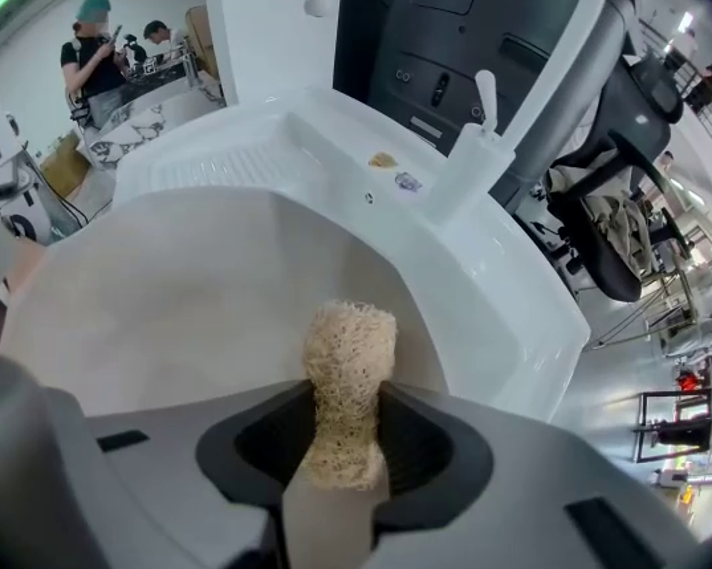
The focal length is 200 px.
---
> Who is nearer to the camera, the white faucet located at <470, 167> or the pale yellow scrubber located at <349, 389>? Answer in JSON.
{"value": "pale yellow scrubber"}
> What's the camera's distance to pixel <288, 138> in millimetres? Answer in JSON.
{"value_mm": 345}
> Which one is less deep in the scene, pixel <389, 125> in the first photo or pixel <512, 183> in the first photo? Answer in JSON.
{"value": "pixel <389, 125> in the first photo"}
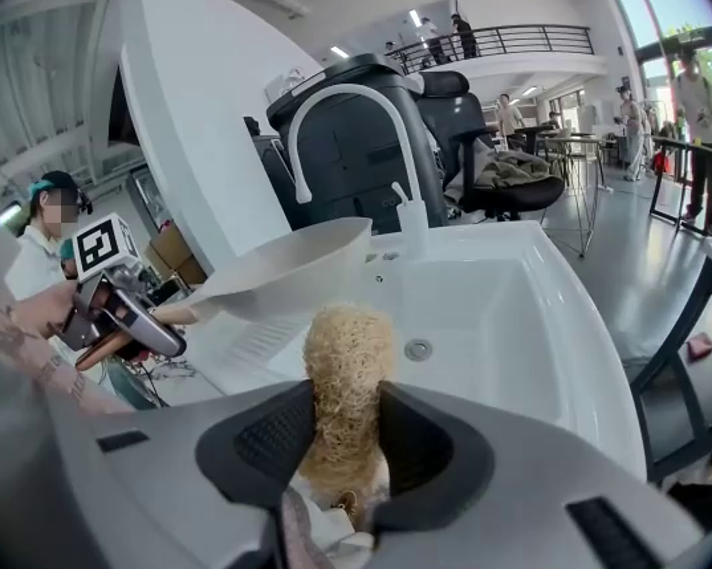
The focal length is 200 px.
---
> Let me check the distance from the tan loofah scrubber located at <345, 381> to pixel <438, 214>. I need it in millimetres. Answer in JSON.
{"value_mm": 754}
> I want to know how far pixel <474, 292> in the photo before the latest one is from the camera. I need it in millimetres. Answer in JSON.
{"value_mm": 205}
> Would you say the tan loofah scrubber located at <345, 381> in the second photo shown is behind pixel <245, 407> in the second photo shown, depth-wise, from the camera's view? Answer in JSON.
{"value": true}
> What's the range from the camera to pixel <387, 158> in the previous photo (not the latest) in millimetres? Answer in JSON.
{"value_mm": 281}
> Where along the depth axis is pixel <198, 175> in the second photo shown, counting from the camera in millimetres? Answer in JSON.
{"value_mm": 399}
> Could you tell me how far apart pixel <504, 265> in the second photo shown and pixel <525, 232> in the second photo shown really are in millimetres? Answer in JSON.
{"value_mm": 114}
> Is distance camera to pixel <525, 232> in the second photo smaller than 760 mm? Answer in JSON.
{"value": true}
